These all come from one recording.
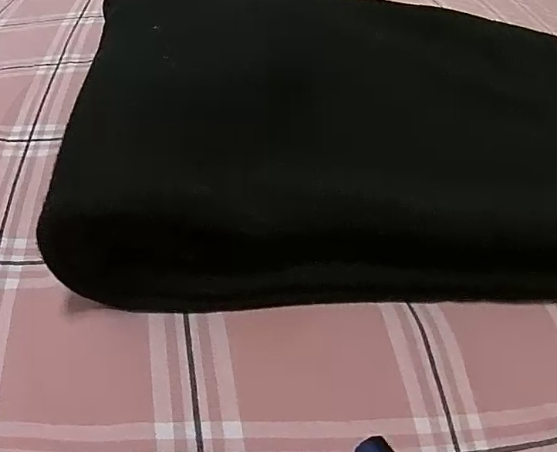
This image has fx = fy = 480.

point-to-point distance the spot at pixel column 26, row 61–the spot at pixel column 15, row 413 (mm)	262
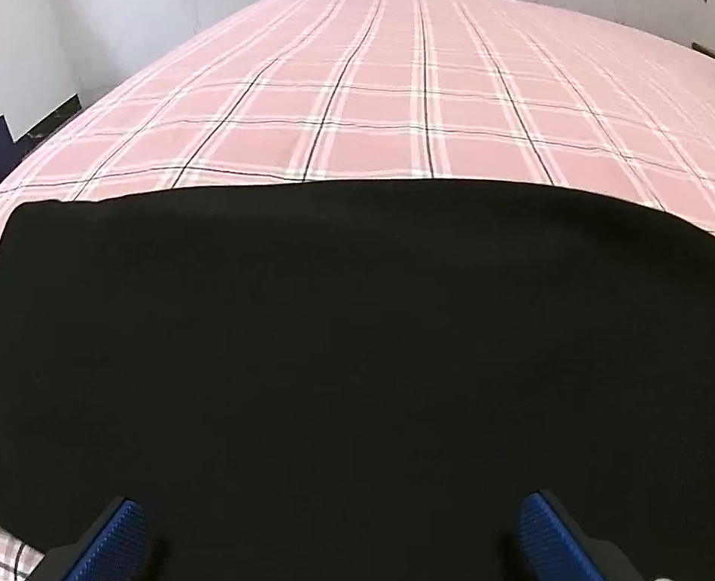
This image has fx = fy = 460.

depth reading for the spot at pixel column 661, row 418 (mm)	170
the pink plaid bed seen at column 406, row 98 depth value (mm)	416
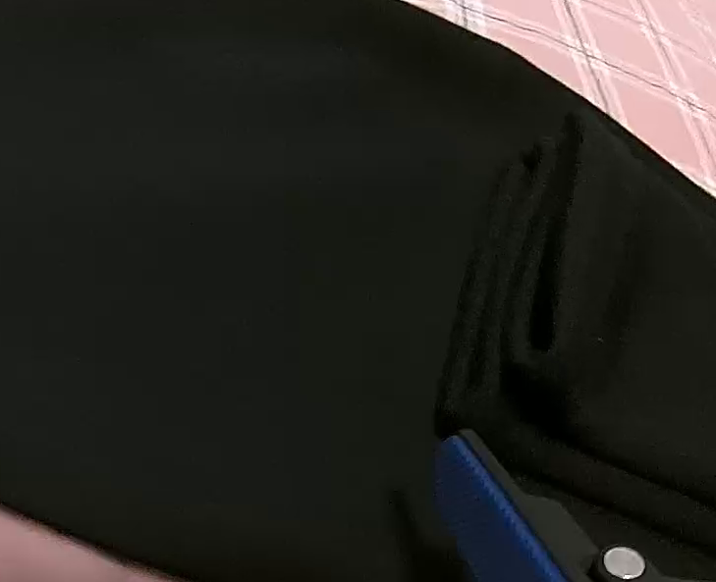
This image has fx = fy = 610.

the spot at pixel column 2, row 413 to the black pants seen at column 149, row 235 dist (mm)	67
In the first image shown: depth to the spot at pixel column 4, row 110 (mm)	240
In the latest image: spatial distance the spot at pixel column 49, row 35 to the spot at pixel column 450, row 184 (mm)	163
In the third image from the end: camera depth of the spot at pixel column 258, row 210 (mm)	151
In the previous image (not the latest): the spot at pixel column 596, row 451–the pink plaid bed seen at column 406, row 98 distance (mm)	359
